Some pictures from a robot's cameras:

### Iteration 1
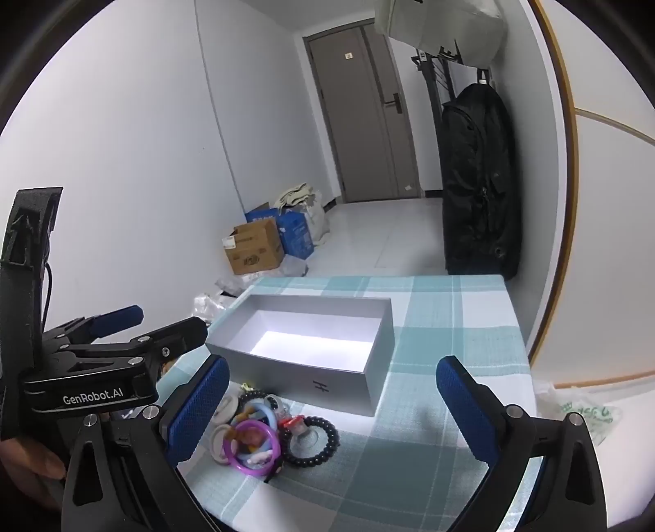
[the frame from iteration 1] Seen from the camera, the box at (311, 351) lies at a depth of two hundred eighty-six millimetres.

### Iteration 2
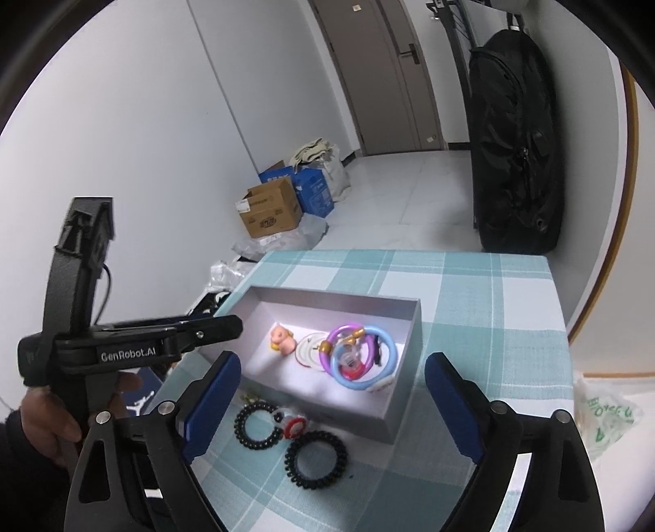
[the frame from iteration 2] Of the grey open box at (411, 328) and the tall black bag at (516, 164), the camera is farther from the tall black bag.

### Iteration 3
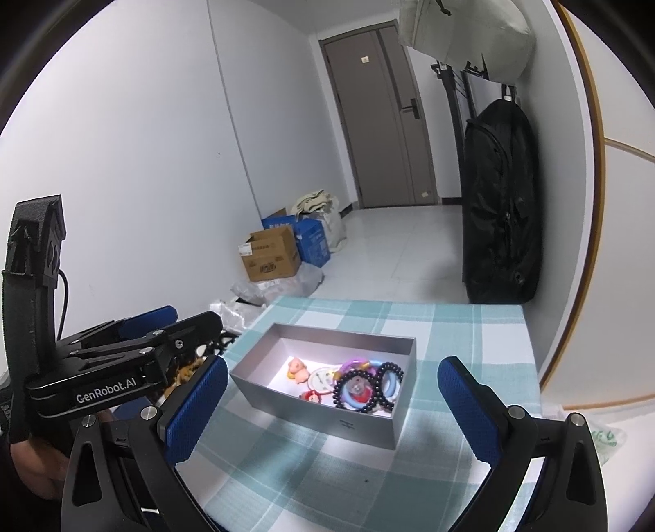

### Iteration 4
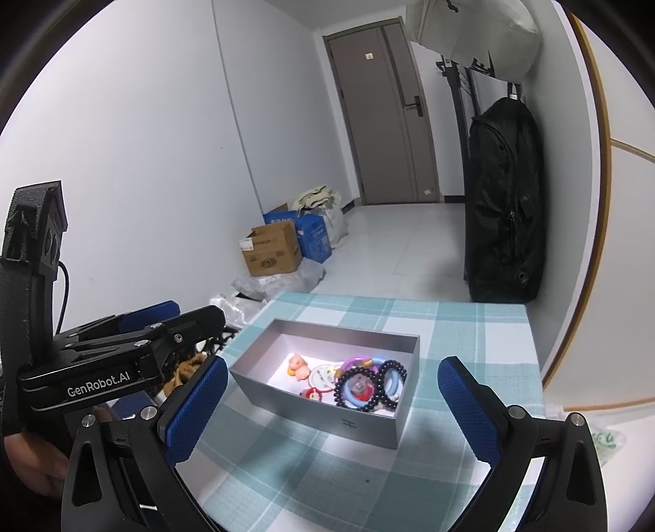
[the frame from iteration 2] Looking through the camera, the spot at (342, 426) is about one hundred sixty-four millimetres away.
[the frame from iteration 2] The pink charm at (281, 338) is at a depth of two hundred fifty-four millimetres.
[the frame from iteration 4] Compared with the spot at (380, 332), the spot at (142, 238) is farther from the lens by five hundred fifty-two millimetres.
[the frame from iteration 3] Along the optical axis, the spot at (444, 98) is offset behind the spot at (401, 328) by one thousand three hundred one millimetres.
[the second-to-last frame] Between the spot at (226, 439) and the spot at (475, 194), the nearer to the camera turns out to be the spot at (226, 439).
